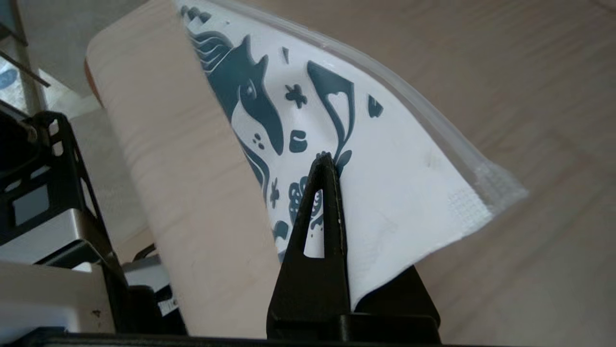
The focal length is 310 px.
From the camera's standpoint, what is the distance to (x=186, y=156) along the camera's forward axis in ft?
0.767

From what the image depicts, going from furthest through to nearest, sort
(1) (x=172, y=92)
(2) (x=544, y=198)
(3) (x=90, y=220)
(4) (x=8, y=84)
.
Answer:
(4) (x=8, y=84), (3) (x=90, y=220), (1) (x=172, y=92), (2) (x=544, y=198)

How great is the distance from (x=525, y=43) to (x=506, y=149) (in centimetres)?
8.6

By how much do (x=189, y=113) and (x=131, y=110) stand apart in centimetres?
6.2

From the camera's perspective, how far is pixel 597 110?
6.95 inches

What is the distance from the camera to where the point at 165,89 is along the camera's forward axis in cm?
26.8

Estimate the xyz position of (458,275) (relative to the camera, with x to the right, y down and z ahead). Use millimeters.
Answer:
(75, 52, 155)

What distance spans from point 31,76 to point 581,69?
7.133ft

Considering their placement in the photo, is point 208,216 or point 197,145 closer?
point 208,216

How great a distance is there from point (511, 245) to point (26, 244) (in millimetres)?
558

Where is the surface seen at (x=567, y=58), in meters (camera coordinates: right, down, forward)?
(0.164, -0.072, 0.196)

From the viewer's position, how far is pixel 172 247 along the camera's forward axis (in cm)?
20.4

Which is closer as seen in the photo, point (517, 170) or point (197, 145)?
point (517, 170)

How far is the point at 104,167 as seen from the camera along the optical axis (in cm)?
125.0

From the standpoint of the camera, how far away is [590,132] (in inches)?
6.77

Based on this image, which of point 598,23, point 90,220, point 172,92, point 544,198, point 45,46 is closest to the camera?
point 544,198

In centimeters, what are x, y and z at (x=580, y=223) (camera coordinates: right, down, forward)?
(13.5, 2.6, 15.3)

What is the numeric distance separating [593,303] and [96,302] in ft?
1.506

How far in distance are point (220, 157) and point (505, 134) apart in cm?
18.8

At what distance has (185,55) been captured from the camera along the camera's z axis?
28.1 cm

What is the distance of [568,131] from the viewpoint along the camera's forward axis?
176mm

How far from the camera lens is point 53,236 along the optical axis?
0.414 m

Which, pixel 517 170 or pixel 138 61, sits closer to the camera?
pixel 517 170
